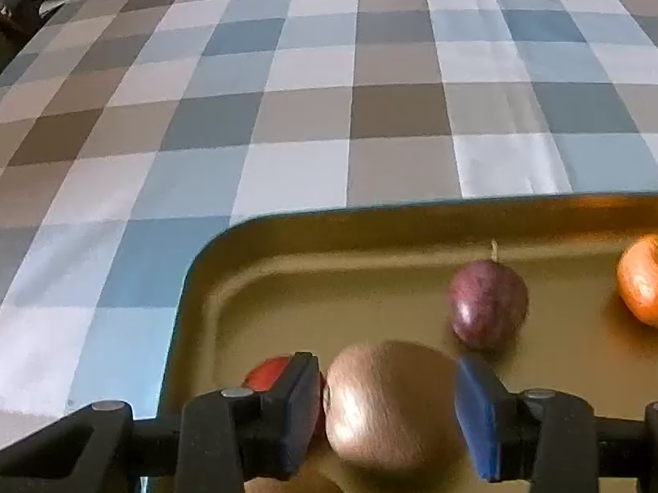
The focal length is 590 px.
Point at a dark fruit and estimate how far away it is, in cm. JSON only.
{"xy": [487, 292], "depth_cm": 23.4}
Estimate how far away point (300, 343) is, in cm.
25.2
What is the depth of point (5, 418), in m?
0.22
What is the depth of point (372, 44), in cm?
44.7
